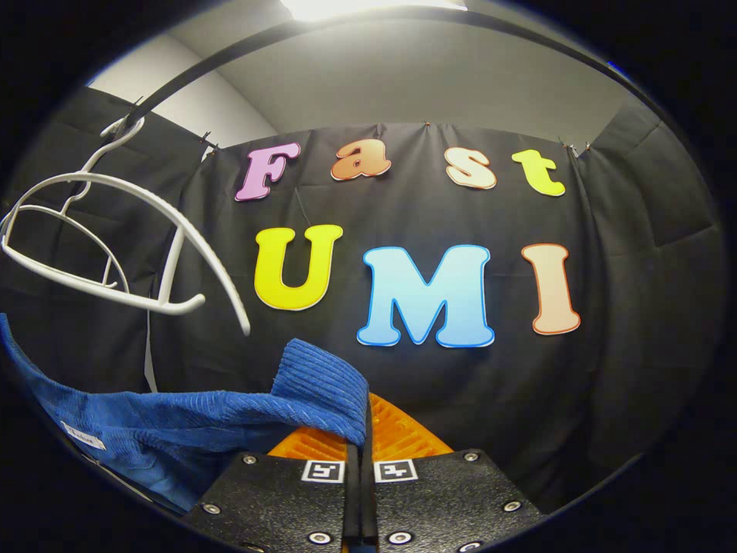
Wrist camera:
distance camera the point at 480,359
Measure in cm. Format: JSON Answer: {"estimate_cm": 49.9}
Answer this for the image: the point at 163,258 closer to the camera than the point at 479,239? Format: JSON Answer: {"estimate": false}
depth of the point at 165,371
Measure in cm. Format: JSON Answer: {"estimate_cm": 58.9}
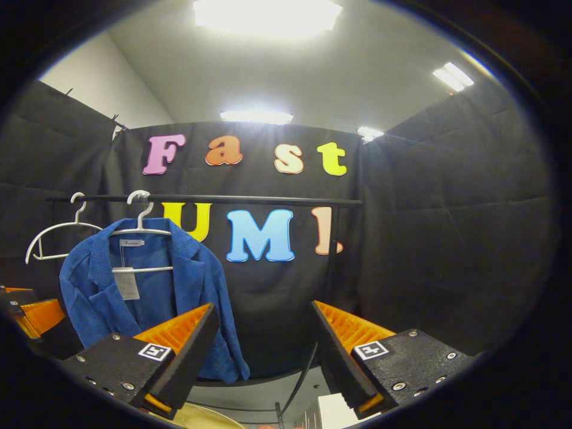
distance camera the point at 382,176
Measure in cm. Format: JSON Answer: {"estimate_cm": 92.0}
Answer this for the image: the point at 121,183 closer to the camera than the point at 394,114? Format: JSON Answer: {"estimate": true}
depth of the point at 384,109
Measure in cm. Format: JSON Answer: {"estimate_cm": 202.1}
